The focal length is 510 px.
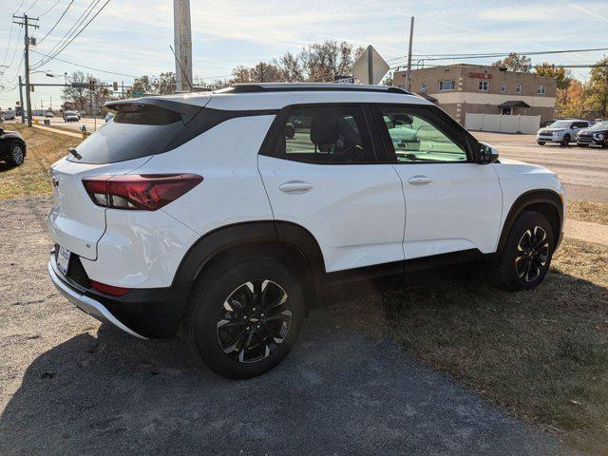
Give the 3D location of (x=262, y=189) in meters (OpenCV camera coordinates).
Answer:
(-0.25, -0.24, 3.12)

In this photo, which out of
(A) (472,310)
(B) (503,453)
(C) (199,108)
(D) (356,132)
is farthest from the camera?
(A) (472,310)

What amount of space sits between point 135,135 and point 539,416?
2.95m

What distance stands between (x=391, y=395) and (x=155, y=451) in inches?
56.3

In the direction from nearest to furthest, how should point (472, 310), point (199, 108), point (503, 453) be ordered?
point (503, 453) → point (199, 108) → point (472, 310)

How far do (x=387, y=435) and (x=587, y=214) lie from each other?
24.0ft

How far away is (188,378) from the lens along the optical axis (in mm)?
3373

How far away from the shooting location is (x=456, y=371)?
3.43m

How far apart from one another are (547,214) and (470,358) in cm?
213

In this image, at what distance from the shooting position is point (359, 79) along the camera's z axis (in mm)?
10195

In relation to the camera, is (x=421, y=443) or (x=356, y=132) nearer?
(x=421, y=443)

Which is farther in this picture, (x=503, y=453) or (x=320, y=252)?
(x=320, y=252)

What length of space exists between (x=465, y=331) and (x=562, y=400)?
40.8 inches

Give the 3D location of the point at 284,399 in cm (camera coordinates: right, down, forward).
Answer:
(-12, 106, 313)

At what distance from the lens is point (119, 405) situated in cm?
305

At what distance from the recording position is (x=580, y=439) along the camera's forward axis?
271 cm

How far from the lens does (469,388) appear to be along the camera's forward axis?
3.24 m

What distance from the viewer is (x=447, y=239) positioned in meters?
4.07

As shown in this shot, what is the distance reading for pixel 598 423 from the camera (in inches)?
112

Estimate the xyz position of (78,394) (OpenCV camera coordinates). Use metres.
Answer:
(-1.40, 1.04, 3.15)

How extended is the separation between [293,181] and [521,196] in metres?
2.39

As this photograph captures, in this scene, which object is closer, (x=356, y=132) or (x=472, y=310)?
(x=356, y=132)

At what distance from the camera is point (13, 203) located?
954 centimetres
